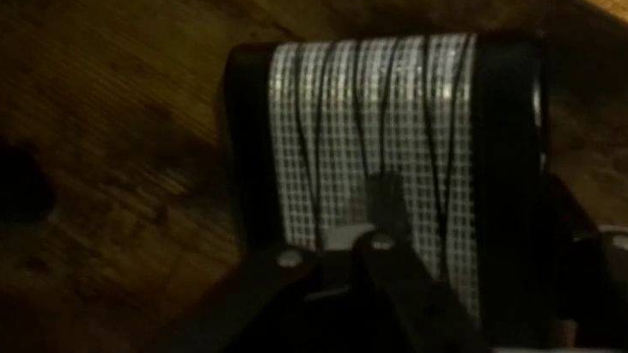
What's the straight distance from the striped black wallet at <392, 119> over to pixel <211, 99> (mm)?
My estimate is 74 millimetres.
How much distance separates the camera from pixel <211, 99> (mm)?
It's roughly 212 millimetres from the lens.
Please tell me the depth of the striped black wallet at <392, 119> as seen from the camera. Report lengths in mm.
It's roughly 163 millimetres from the lens.
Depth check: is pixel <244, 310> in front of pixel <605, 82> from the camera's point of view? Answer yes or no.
yes
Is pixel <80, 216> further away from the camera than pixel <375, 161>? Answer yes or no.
yes
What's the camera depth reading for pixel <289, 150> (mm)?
Depth: 176 millimetres.
